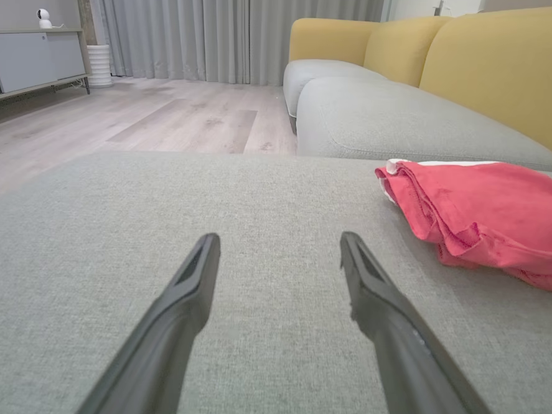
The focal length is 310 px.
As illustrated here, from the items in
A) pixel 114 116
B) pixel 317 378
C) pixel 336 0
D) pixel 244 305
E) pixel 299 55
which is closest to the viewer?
pixel 317 378

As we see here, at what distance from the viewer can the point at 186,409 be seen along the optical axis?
0.478 feet

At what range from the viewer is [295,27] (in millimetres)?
2670

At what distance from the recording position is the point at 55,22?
2565mm

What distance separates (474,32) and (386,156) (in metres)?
0.911

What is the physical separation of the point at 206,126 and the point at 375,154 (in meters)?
1.479

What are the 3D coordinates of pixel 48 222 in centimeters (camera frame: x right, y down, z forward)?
(-21.0, 1.4, 27.7)

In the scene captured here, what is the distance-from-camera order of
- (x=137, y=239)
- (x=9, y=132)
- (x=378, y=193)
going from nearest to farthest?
(x=137, y=239) < (x=378, y=193) < (x=9, y=132)

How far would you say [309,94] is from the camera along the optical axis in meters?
1.283

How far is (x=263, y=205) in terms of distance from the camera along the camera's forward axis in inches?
11.94

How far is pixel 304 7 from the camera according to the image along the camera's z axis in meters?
3.188

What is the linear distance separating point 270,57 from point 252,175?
11.287 ft

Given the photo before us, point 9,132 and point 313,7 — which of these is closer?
point 9,132

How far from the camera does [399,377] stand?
63mm

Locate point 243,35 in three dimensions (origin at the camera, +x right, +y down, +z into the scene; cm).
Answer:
(-35.4, -184.9, 331.6)

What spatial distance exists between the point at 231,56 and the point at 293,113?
202.6 cm

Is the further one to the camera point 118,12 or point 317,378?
point 118,12

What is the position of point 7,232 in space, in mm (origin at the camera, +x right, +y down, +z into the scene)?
(-241, 23, 266)

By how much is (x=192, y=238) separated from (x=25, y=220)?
17.2cm

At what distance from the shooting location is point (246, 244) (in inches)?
9.82

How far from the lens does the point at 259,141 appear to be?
1700mm

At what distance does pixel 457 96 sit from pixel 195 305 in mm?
1420

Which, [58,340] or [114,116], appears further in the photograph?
[114,116]
